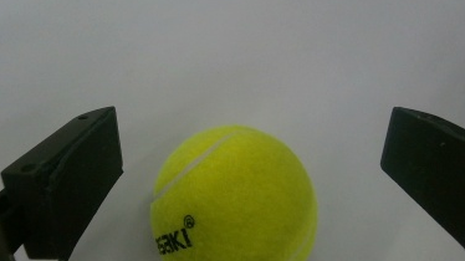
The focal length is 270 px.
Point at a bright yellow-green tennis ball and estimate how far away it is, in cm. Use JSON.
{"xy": [234, 205], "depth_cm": 8.1}
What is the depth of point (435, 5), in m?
0.25
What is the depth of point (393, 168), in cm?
9.1
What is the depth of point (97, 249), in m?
0.12
